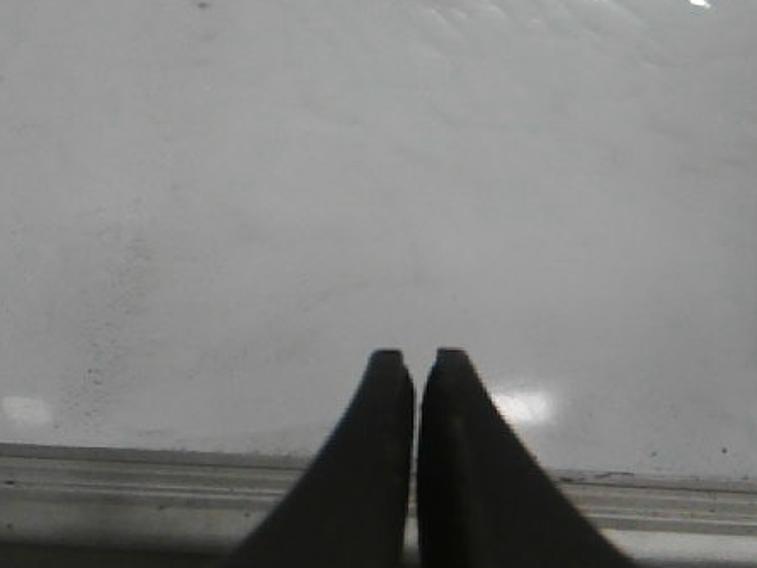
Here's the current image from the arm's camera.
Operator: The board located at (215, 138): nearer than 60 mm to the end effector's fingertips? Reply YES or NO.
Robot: NO
